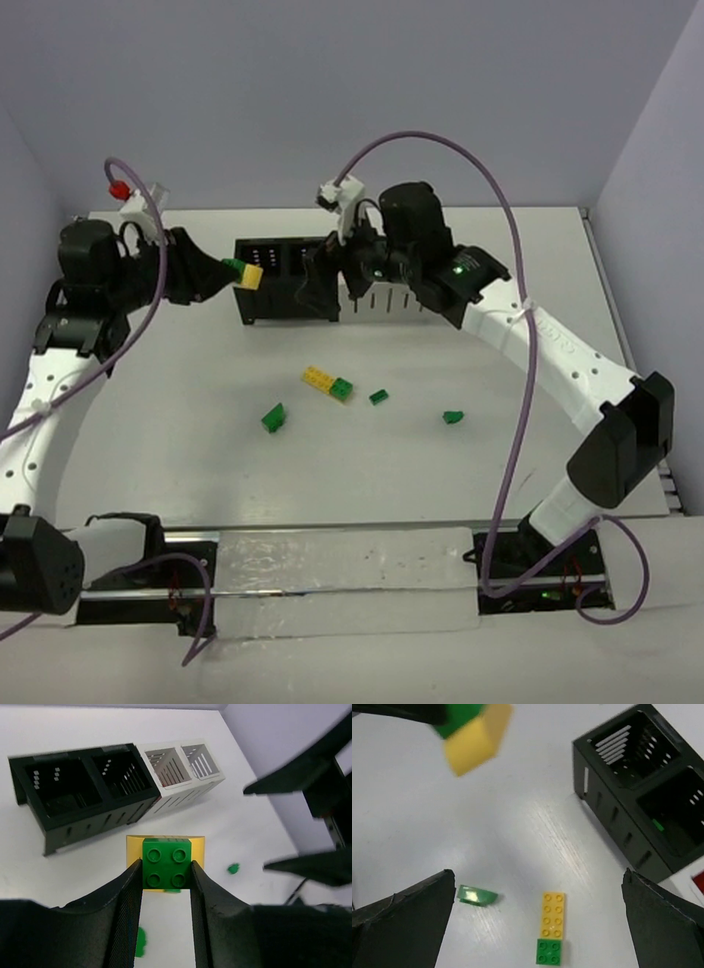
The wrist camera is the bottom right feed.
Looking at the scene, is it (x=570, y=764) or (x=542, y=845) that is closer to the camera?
(x=542, y=845)

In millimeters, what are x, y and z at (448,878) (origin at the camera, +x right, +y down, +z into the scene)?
(-38, 20, 144)

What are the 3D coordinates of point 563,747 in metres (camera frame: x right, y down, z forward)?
(0.060, -0.150, 0.497)

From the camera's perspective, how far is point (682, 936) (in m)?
0.079

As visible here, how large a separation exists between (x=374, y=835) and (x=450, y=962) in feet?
0.815

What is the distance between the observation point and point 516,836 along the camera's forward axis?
18.21 inches

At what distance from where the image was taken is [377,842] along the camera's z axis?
501 mm

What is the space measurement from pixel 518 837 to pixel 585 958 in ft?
0.655

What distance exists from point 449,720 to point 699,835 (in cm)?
34.1

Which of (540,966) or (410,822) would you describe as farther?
(410,822)

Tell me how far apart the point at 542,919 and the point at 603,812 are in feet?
0.555

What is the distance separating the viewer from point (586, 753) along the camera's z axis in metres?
0.339

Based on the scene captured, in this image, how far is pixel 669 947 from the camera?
0.088 meters

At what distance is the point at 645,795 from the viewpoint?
0.316 metres

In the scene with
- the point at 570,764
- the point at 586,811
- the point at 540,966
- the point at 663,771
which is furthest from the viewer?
the point at 570,764

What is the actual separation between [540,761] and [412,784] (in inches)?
8.91

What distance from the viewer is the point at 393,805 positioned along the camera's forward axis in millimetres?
518

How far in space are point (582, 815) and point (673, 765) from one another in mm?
164

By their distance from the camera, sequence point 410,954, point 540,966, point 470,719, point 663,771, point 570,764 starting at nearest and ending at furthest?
point 410,954, point 470,719, point 663,771, point 540,966, point 570,764

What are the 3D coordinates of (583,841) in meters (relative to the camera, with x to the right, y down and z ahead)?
(0.084, 0.009, 0.442)

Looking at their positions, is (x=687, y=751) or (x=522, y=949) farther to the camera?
(x=522, y=949)

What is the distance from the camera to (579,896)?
41.8 centimetres

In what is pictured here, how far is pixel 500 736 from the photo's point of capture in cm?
18.4
